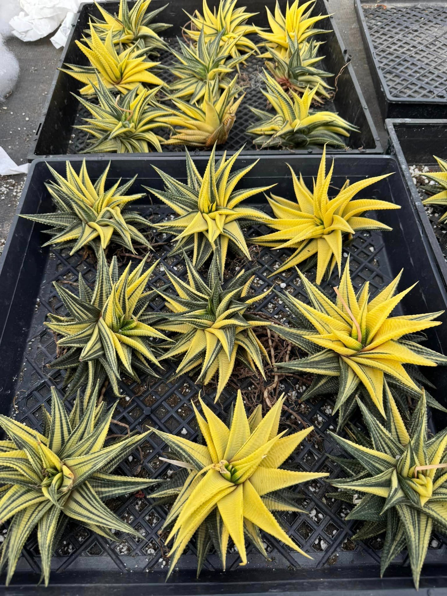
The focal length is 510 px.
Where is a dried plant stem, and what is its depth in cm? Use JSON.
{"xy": [350, 314], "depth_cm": 43.8}
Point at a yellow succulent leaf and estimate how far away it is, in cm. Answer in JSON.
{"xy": [278, 479], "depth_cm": 39.4}
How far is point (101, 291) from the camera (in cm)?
48.5
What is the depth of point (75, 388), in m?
0.49
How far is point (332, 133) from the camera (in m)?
0.63
